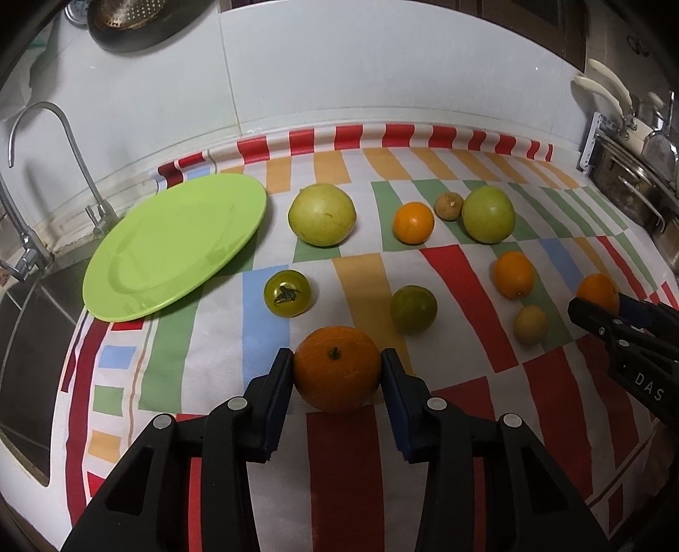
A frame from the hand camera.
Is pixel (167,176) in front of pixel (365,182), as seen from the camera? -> nope
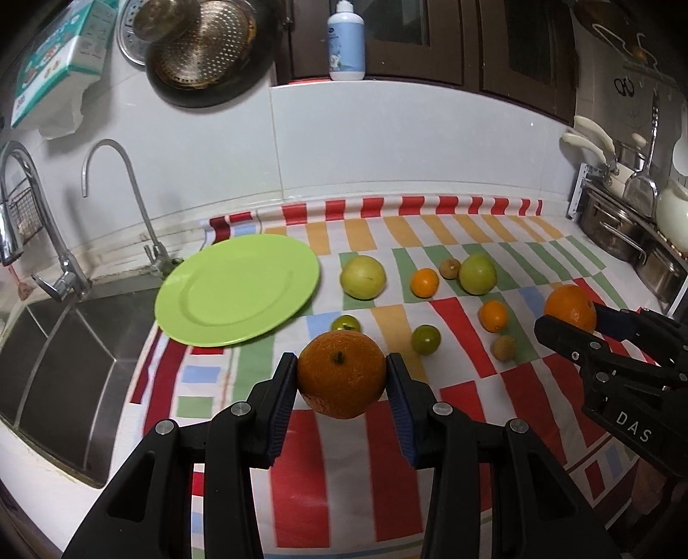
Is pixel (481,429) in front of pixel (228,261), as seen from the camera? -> yep
